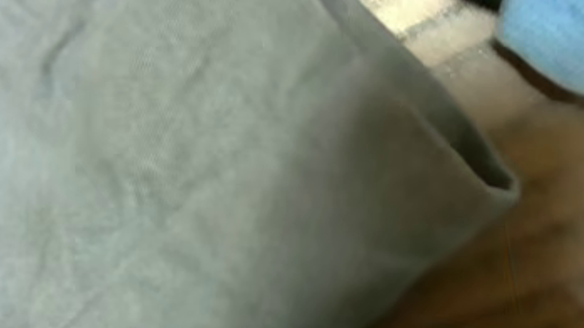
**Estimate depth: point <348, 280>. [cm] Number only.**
9.4

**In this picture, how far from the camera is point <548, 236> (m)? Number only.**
0.086

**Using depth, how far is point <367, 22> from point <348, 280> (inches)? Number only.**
1.7

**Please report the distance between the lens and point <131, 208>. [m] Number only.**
0.102

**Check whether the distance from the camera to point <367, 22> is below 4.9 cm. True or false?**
False.

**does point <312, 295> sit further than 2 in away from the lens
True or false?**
True.

